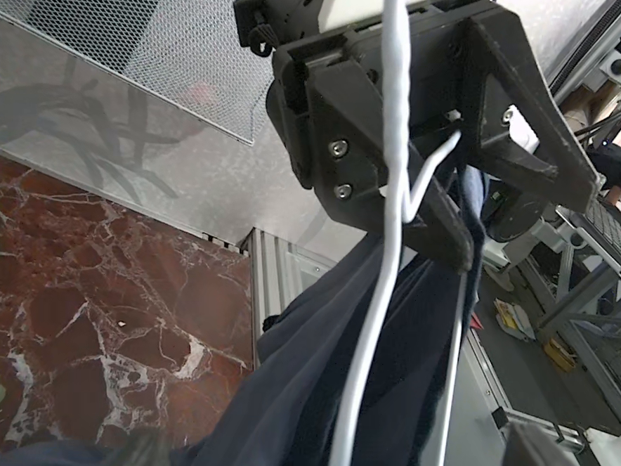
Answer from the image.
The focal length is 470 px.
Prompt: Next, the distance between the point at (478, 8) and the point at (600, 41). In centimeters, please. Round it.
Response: 68 cm.

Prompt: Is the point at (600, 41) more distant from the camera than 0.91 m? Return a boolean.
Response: False

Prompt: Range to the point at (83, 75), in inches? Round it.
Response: 27 in.

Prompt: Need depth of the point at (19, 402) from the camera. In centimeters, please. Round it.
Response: 47 cm.

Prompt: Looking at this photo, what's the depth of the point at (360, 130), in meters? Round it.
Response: 0.16 m.

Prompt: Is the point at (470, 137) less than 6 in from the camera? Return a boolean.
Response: False

